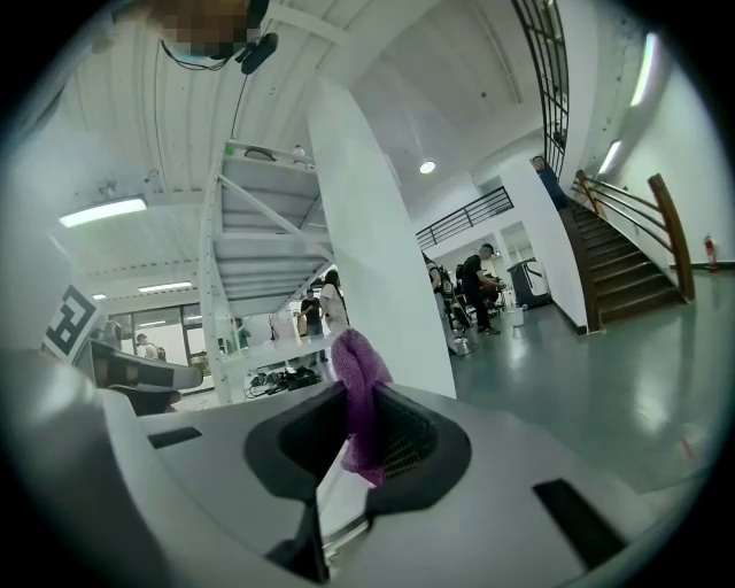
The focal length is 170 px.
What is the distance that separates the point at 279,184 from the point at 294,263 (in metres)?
0.42

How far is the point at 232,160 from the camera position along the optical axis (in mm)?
512

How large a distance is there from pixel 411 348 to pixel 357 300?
21.5 cm

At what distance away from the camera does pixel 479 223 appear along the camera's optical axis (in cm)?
432.6

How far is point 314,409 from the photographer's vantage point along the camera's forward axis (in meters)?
0.07

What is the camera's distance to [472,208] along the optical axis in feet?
14.31

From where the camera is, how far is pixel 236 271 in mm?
715

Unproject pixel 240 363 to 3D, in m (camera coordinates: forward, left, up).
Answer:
(0.385, 0.333, -0.182)

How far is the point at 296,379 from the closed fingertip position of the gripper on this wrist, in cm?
134.0

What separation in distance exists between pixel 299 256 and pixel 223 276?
1.327 feet

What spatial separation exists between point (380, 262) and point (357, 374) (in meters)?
0.39

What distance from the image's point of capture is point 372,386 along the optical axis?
0.10 m

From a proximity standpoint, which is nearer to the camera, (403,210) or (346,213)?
(346,213)

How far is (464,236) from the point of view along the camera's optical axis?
4.68 meters

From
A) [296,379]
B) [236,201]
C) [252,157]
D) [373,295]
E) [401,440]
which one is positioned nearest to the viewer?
[401,440]

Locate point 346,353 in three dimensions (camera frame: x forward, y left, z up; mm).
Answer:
(107, 12, -37)

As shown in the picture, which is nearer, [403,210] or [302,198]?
[403,210]

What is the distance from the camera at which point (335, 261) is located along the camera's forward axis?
2.003 ft

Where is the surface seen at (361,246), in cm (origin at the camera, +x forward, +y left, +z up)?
(50.1, 1.4, 14.5)

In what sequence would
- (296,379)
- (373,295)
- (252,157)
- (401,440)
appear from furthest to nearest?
1. (296,379)
2. (252,157)
3. (373,295)
4. (401,440)

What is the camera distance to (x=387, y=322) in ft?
1.48

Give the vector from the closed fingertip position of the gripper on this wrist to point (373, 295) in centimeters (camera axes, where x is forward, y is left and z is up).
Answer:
(37.4, -2.9, 5.1)

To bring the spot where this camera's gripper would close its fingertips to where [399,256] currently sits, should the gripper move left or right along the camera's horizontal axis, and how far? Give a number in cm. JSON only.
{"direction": "right", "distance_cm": 11.0}

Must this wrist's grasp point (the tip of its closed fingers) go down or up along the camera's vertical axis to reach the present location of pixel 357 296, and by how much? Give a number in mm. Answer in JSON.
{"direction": "up", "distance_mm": 48}

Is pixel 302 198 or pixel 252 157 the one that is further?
pixel 302 198

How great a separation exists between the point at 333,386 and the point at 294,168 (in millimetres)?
941

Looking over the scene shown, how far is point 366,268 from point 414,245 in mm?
226
